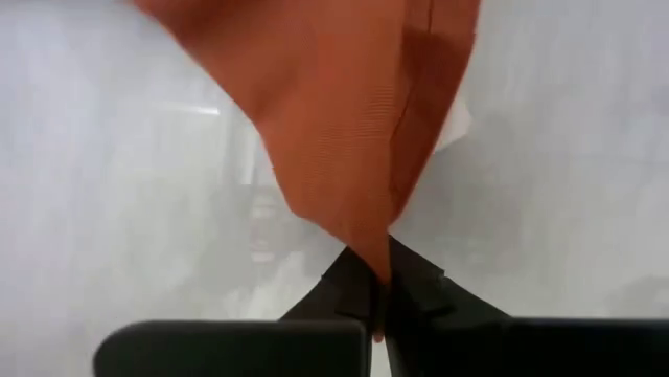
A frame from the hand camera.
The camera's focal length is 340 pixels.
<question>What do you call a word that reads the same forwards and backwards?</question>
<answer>A palindrome</answer>
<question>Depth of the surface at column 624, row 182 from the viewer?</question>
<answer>125 millimeters</answer>
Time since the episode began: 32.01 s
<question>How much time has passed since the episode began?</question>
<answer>32.01 s</answer>
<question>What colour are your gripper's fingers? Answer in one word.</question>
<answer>Black</answer>
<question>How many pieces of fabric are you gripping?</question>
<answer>You are gripping one piece of fabric.</answer>
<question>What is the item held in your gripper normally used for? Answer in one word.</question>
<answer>Wiping</answer>
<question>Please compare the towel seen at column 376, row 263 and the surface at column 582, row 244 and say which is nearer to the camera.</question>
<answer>The towel seen at column 376, row 263</answer>
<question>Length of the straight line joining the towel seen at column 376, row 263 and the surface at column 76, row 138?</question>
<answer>126 millimeters</answer>
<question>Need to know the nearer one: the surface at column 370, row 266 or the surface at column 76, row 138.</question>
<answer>The surface at column 370, row 266</answer>
